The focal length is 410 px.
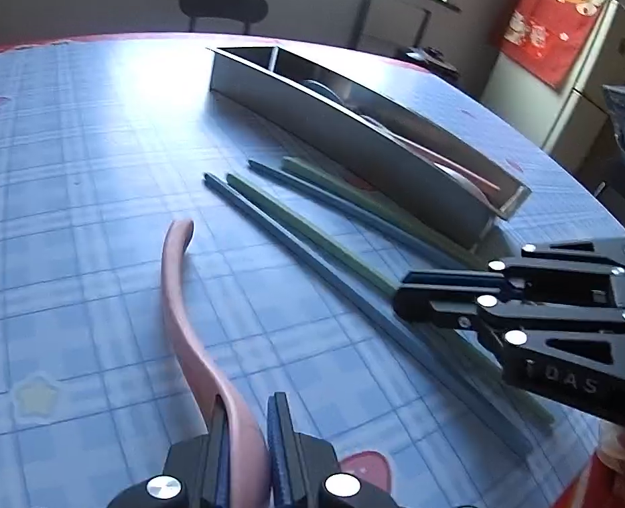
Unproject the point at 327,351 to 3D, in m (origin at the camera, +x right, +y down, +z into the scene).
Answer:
(0.007, 0.040, 0.169)

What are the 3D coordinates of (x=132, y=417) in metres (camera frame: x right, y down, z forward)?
(-0.059, 0.054, 0.120)

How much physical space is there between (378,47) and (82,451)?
69.88 inches

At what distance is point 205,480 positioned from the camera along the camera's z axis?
0.073m

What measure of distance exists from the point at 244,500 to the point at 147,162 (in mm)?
209

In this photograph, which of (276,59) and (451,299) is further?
(276,59)

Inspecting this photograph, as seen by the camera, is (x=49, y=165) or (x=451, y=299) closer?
(x=451, y=299)

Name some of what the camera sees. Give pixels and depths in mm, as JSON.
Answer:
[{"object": "pink spoon", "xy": [250, 458], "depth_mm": 93}, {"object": "black stool", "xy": [223, 5], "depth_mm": 988}]

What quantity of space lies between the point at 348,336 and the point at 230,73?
0.854ft

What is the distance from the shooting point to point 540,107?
63.81 inches

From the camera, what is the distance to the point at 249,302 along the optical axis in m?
0.176

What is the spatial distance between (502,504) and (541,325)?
7.6 cm

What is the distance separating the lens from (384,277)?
0.207 metres

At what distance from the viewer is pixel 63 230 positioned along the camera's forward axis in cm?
17.4

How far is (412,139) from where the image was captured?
0.342m

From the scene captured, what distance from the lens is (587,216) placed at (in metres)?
0.458

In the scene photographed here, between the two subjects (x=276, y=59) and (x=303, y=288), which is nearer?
(x=303, y=288)

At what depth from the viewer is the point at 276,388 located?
14.8 cm
